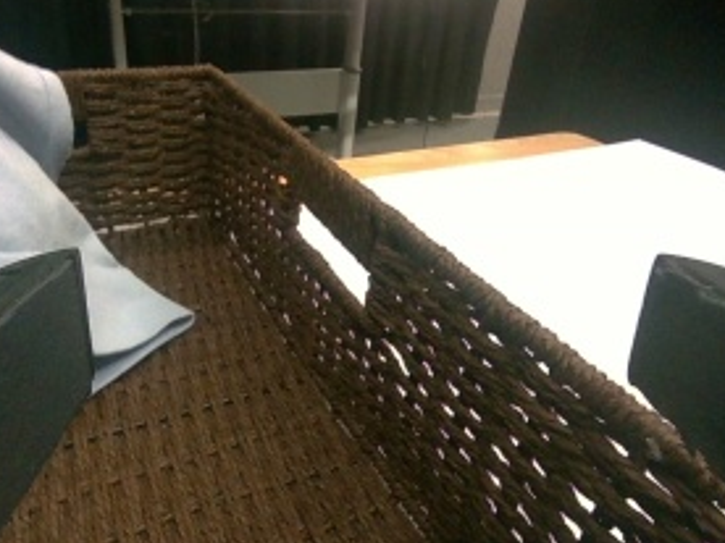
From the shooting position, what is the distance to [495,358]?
6.89 inches

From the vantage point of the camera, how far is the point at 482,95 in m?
2.89

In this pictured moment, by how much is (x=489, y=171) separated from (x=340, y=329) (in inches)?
15.13

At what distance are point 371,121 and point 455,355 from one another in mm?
2501

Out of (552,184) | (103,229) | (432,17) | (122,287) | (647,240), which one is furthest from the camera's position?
(432,17)

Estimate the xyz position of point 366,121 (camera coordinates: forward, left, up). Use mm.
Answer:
(2579, -13, 677)

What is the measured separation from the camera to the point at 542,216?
0.51 meters

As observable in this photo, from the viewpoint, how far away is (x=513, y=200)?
53.5 cm

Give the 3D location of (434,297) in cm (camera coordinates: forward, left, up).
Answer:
(19.6, -2.4, -0.9)

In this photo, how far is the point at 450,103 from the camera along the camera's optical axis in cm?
275.9

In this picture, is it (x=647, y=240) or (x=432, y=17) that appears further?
(x=432, y=17)

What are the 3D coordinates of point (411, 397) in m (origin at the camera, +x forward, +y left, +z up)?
(0.221, -0.018, -0.048)

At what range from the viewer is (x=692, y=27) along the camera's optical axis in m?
1.12

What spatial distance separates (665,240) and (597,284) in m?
0.12

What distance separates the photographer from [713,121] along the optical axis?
1073 mm

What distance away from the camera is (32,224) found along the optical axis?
259 millimetres

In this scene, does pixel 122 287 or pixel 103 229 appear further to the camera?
pixel 103 229

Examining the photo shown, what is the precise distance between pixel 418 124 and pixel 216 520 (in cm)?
263.8

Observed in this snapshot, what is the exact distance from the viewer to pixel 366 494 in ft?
0.80

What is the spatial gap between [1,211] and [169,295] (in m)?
0.12

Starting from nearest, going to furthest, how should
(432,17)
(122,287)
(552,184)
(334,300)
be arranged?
(334,300) → (122,287) → (552,184) → (432,17)

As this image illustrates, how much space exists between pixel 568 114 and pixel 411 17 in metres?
1.19

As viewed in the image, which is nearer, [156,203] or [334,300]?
[334,300]
